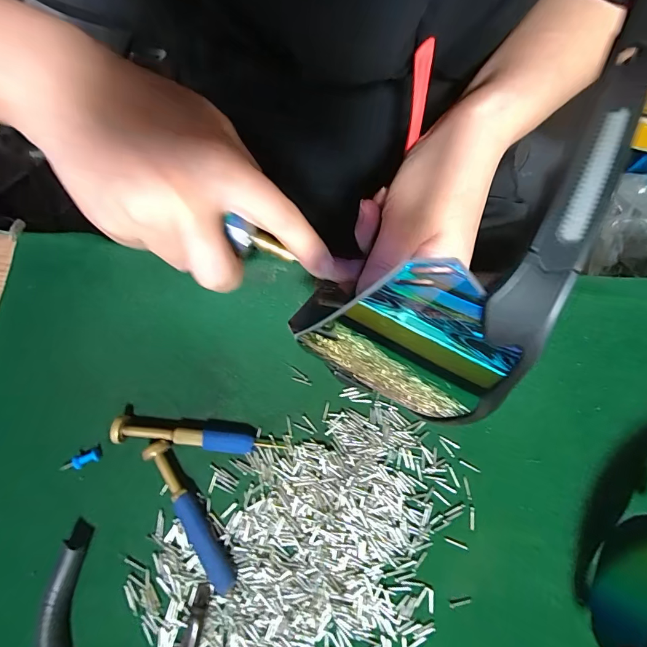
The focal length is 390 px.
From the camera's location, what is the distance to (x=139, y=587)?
0.209m

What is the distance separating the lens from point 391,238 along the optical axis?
0.199 m

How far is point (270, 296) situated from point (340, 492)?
123 mm

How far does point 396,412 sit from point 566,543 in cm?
11.3

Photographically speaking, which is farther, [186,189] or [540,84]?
[540,84]

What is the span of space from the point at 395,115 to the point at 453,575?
30.2 cm

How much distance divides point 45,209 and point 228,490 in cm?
122.0

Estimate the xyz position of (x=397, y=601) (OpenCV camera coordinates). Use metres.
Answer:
(0.039, 0.147, 0.205)

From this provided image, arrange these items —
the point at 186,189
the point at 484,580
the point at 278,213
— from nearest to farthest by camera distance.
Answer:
the point at 186,189 → the point at 278,213 → the point at 484,580

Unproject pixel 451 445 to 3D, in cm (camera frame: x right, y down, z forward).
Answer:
(7.3, 7.0, 22.2)

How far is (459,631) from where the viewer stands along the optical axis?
0.203 metres

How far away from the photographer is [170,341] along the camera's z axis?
0.240m

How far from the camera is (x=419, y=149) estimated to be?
0.196 metres

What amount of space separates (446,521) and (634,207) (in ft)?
2.637

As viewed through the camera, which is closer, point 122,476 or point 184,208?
point 184,208

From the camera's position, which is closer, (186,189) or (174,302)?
(186,189)

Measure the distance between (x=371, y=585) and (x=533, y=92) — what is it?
0.268m

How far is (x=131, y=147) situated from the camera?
0.507 feet

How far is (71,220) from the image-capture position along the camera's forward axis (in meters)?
1.105

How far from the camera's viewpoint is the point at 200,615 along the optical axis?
196 millimetres

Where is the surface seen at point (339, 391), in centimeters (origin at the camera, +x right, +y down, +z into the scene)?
(1.0, 4.1, 23.1)

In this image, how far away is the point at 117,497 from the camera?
222 mm

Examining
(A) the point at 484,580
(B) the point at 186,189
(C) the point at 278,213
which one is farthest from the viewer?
(A) the point at 484,580
